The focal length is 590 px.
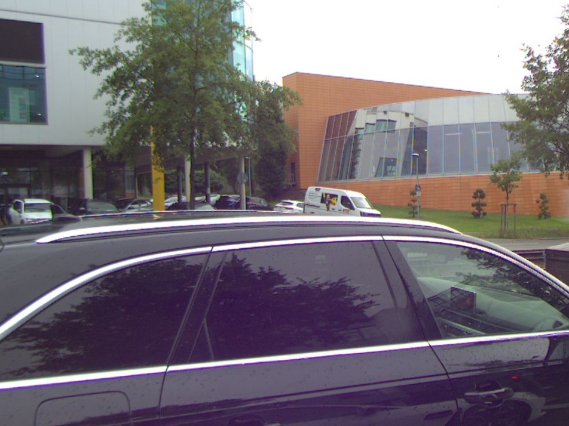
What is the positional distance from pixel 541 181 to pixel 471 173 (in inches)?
244

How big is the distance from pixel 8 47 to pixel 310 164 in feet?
120

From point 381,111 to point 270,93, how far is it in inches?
1309

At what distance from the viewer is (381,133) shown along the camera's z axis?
64097 mm

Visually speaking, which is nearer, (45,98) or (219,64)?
(219,64)

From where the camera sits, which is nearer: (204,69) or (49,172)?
(204,69)

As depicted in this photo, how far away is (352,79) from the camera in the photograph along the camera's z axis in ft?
220

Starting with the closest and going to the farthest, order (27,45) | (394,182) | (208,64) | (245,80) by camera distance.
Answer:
1. (208,64)
2. (245,80)
3. (27,45)
4. (394,182)

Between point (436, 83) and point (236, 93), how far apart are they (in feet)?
173

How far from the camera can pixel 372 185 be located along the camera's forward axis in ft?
185

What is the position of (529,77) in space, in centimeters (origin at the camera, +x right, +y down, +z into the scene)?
(1644, -875, 3770)

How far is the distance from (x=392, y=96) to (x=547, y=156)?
36.6m

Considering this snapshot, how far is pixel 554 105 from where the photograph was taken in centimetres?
3311

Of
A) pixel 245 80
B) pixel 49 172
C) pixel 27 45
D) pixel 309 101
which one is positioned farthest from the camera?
pixel 309 101

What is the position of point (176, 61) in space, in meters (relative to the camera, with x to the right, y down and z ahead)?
(-4.09, -5.67, 23.25)

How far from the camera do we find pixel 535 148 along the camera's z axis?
119ft

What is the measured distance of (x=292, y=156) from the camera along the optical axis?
6398cm

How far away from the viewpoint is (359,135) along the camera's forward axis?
5890 centimetres

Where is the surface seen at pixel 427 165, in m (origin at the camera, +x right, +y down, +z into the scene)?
(16.32, -5.21, 65.62)

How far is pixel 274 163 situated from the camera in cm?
6159

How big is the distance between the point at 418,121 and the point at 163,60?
33159 mm

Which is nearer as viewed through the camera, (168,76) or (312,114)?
(168,76)

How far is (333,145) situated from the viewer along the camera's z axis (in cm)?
6198
